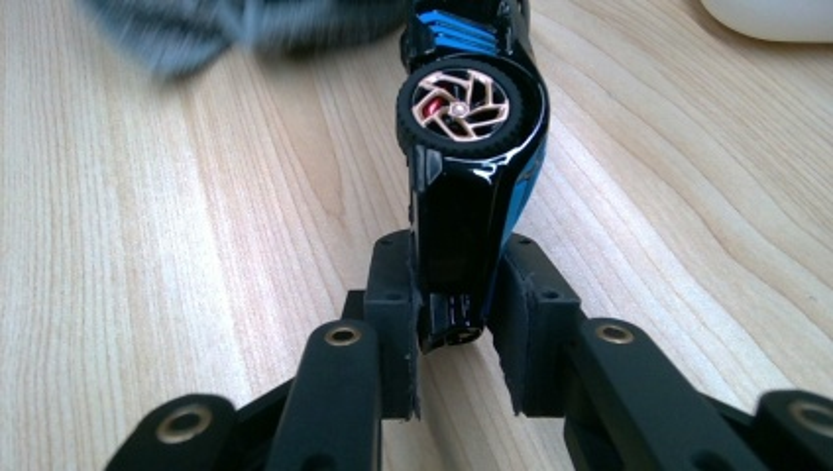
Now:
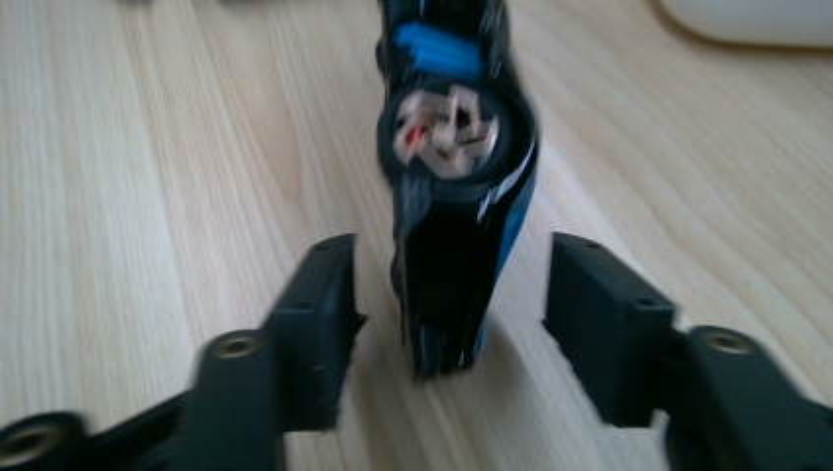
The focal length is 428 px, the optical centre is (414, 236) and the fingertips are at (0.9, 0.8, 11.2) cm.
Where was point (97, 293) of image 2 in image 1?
[151, 315]
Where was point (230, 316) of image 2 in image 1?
[279, 338]
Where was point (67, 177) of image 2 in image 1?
[122, 206]
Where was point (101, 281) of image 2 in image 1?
[155, 303]
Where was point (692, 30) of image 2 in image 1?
[739, 32]
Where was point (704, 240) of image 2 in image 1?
[761, 252]
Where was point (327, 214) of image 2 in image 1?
[369, 232]
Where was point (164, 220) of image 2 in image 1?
[212, 242]
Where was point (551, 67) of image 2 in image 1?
[589, 77]
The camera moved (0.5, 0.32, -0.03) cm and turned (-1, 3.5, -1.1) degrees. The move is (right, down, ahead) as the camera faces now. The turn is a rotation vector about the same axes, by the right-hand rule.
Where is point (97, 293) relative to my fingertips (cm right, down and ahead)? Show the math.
Match in image 1: (151, 315)
Lens distortion: small
Corrected for the turn = (151, 315) rotated by (1, -3.5, 1.1) degrees = (113, 305)
Shift in x = 113 - 97 = 16 px
Pixels from centre = 113 - 414 = -301 px
Depth = (focal length * move right - pixels from centre * move ahead) / shift = (428 * 0.5 - (-301) * (-0.03)) / 16 = (214 - 9.03) / 16 = 204.97 / 16 = 12.8 cm
Right of the camera = (x - centre x) * depth / focal length = (97 - 414) * 12.8 / 428 = -9.5 cm
Down from the camera = (y - centre y) * depth / focal length = (293 - 236) * 12.8 / 428 = 1.7 cm
From the fingertips = (right, down, depth) - fingertips = (-9.5, 1.7, 12.8) - (0.9, 0.8, 11.2) = (-10.4, 0.9, 1.6) cm
Between the fingers? no
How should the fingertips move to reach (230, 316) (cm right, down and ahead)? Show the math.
Match in image 1: (279, 338)
Lens distortion: small
Corrected for the turn = (279, 338) rotated by (1, -3.5, 1.1) degrees = (248, 329)
Shift in x = 248 - 230 = 18 px
Pixels from centre = 248 - 414 = -166 px
Depth = (focal length * move right - pixels from centre * move ahead) / shift = (428 * 0.5 - (-166) * (-0.03)) / 18 = (214 - 4.98) / 18 = 209.02 / 18 = 11.6 cm
Right of the camera = (x - centre x) * depth / focal length = (230 - 414) * 11.6 / 428 = -5.0 cm
Down from the camera = (y - centre y) * depth / focal length = (316 - 236) * 11.6 / 428 = 2.2 cm
From the fingertips = (right, down, depth) - fingertips = (-5.0, 2.2, 11.6) - (0.9, 0.8, 11.2) = (-5.9, 1.4, 0.4) cm
Between the fingers? no
